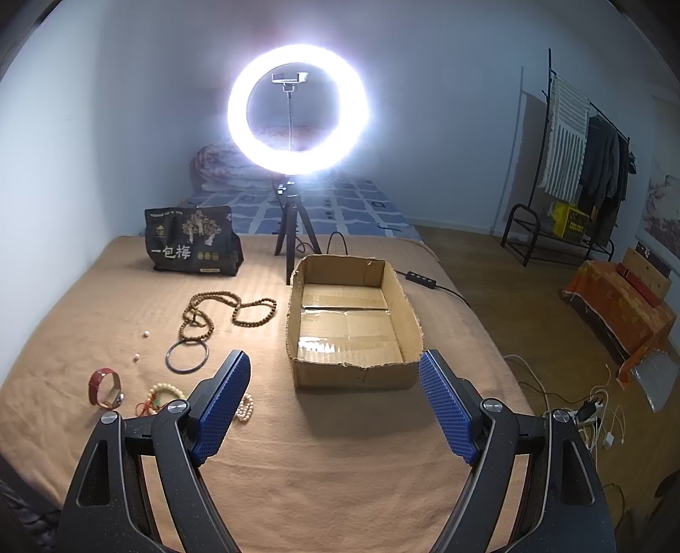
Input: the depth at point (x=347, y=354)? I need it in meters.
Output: about 0.370 m
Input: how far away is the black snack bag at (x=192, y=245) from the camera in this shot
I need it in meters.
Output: about 0.503 m
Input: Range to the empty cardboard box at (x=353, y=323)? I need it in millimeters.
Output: about 428 mm
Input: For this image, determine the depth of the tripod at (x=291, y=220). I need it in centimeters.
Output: about 51.2 cm
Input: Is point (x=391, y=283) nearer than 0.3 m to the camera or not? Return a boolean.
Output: false
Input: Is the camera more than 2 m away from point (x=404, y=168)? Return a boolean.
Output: false
